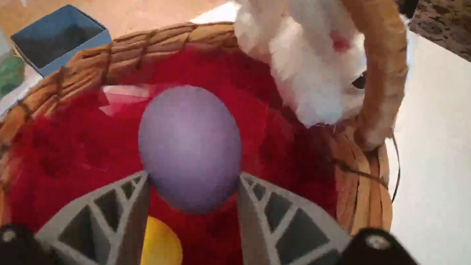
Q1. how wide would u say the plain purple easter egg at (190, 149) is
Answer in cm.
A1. around 4.1 centimeters

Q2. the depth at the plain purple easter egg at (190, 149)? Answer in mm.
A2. around 117 millimeters

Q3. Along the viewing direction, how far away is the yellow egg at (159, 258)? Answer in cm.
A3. around 13.0 centimeters

